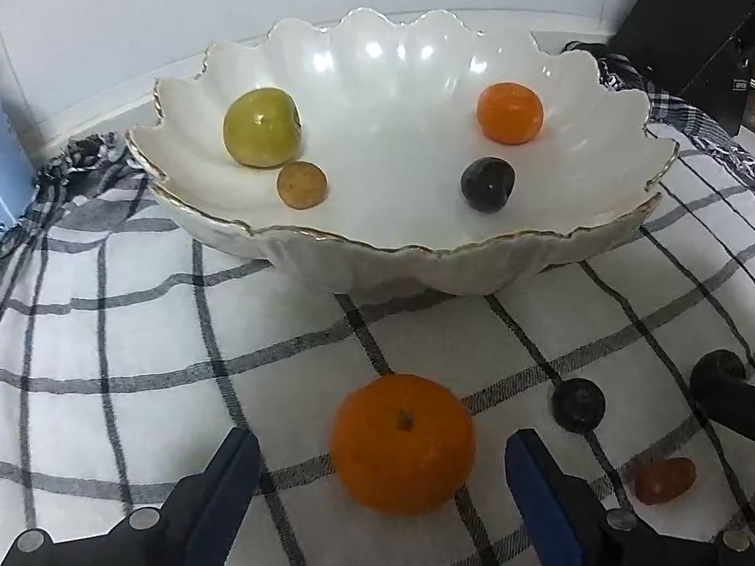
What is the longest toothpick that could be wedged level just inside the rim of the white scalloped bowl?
0.274 m
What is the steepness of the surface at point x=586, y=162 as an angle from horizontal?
50 deg
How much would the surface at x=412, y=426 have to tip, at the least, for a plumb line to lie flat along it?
79 deg
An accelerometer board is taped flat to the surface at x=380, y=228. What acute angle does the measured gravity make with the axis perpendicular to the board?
2 deg
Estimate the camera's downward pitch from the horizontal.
49 deg
